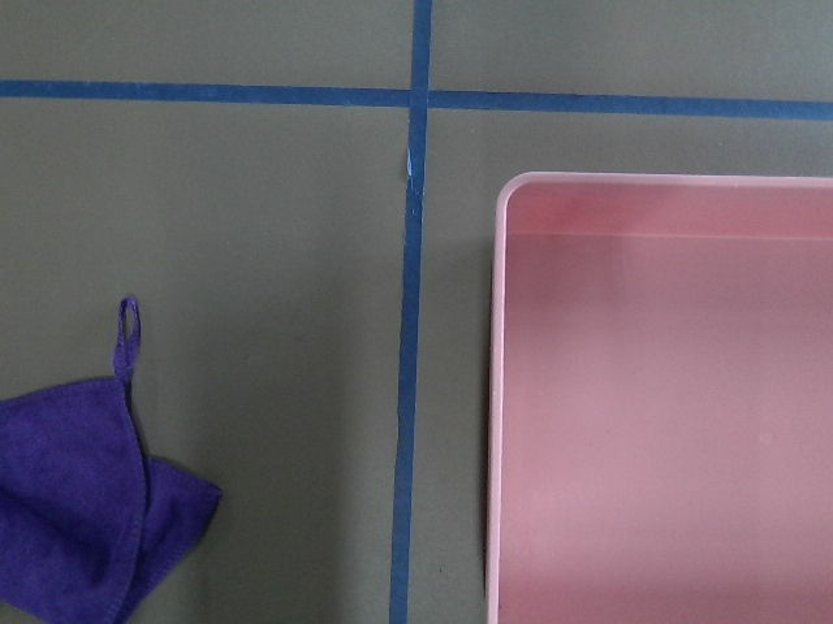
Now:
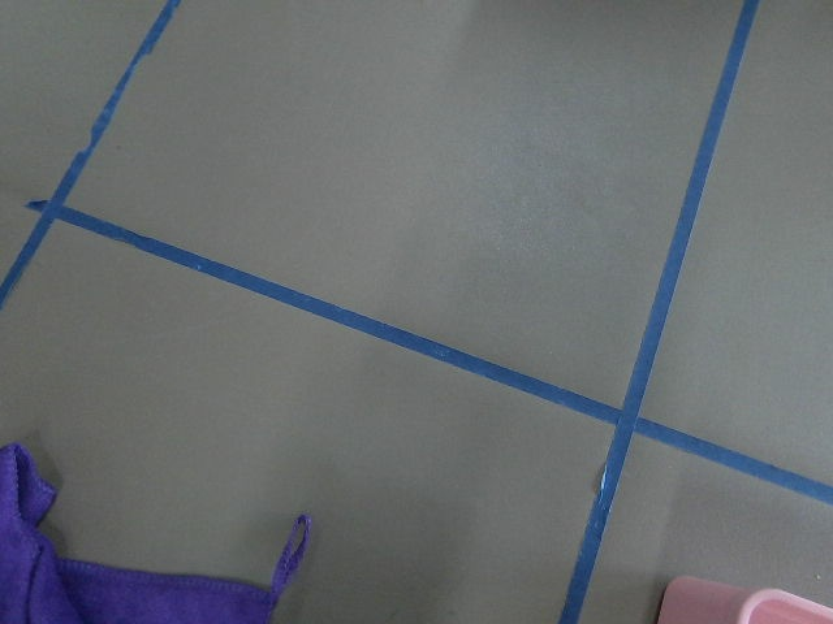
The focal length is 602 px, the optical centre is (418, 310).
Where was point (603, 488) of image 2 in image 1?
[411, 173]
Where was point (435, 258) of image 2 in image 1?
out of view
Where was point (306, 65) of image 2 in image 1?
out of view
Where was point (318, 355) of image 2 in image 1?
[82, 139]
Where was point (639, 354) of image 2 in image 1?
[414, 23]
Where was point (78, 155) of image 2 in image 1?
out of view
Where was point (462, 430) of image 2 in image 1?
[255, 165]
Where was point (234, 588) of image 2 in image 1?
[86, 385]
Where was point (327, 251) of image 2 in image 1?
[51, 24]
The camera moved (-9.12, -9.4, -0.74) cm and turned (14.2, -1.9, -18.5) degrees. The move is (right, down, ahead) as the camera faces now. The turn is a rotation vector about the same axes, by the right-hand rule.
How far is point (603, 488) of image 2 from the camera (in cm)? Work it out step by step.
Match in image 1: (411, 173)
Lens distortion: small
Corrected for the turn = (411, 173) rotated by (-14.2, 1.9, 18.5) degrees = (450, 330)
Disparity in y = 330 - 488 = -158 px
Pixels from centre = 330 - 310 = 20 px
Depth = (focal length × move down - pixels from centre × move ahead) / disparity = (602 × (-9.4) - 20 × (-0.74)) / (-158) = (-5658.8 - (-14.8)) / (-158) = -5644 / (-158) = 35.7 cm
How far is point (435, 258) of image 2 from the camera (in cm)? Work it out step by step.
Match in image 1: out of view, so can't triangulate
Depth by eye ≈ 39.5 cm
